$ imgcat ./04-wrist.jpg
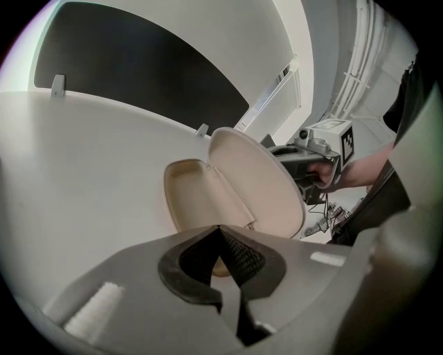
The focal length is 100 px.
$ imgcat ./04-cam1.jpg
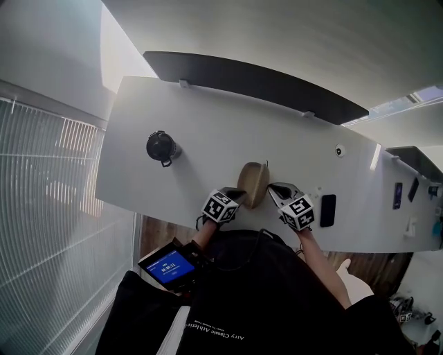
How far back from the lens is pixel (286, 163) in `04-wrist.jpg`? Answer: 12.8 cm
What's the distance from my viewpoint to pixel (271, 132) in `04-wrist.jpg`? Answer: 131.6 cm
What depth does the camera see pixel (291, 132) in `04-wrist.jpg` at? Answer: 130.6 cm
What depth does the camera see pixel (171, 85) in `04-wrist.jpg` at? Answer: 24.5 cm
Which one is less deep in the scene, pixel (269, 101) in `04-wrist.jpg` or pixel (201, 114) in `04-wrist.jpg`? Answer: Pixel (201, 114) in `04-wrist.jpg`
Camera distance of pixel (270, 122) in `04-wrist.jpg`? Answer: 113.1 cm
